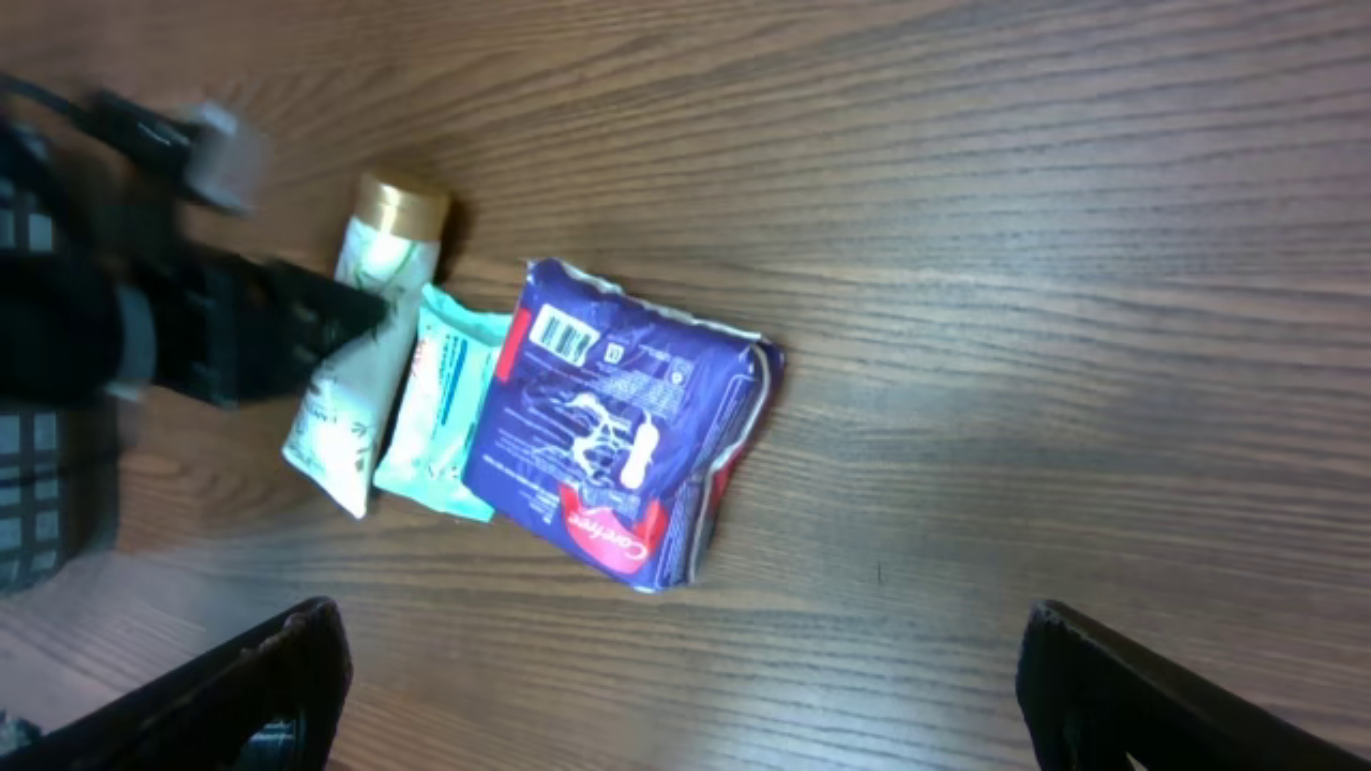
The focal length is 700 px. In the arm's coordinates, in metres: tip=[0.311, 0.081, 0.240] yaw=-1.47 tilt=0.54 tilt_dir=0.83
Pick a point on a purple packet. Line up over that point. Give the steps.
Purple packet: pixel (635, 386)
Where the gripper would land: (878, 440)
Offset right in the image ≈ -0.102 m
Offset up in the image ≈ 0.024 m
Image right, in the arm's axes = (cos(yaw), sin(yaw)) = (cos(-1.47), sin(-1.47)) = (0.101, -0.995)
Image up, in the arm's axes = (-sin(yaw), cos(yaw)) = (0.995, 0.101)
Move = offset right * image right + offset up * image up = -0.102 * (0.101, -0.995) + 0.024 * (0.995, 0.101) = (0.014, 0.104) m
Target = tip + move = (0.311, 0.081) + (0.014, 0.104) = (0.325, 0.185) m
Distance to move = sqrt(0.014^2 + 0.104^2) = 0.105 m
Lined up to begin with (within 0.02 m)? 0.105 >= 0.02, so no
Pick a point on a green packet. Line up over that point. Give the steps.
Green packet: pixel (459, 333)
Where the gripper would land: (878, 440)
Offset right in the image ≈ -0.226 m
Offset up in the image ≈ 0.051 m
Image right, in the arm's axes = (cos(yaw), sin(yaw)) = (cos(-1.47), sin(-1.47)) = (0.101, -0.995)
Image up, in the arm's axes = (-sin(yaw), cos(yaw)) = (0.995, 0.101)
Move = offset right * image right + offset up * image up = -0.226 * (0.101, -0.995) + 0.051 * (0.995, 0.101) = (0.028, 0.230) m
Target = tip + move = (0.311, 0.081) + (0.028, 0.230) = (0.339, 0.311) m
Distance to move = sqrt(0.028^2 + 0.230^2) = 0.232 m
Lined up to begin with (within 0.02 m)? 0.232 >= 0.02, so no
